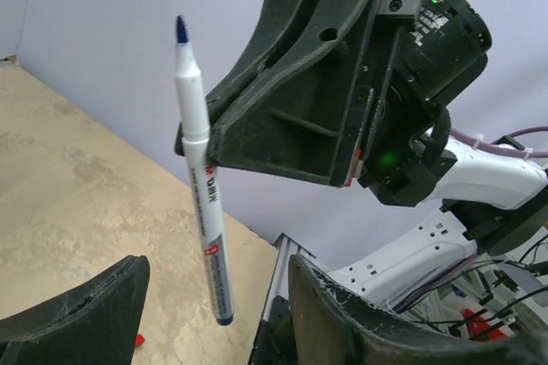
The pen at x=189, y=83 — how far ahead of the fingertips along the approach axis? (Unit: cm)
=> 1.4 cm from the fingertips.
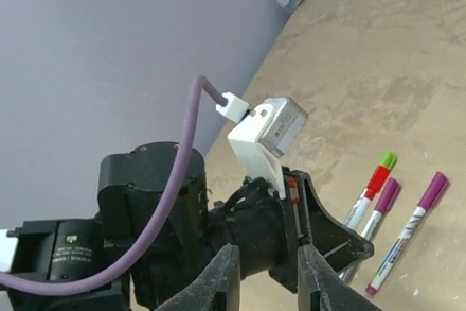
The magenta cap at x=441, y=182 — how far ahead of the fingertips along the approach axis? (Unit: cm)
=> 22.2 cm from the fingertips.
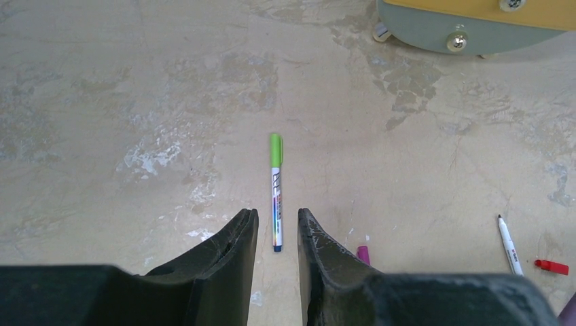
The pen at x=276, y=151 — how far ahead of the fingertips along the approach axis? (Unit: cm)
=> 17.2 cm from the fingertips.
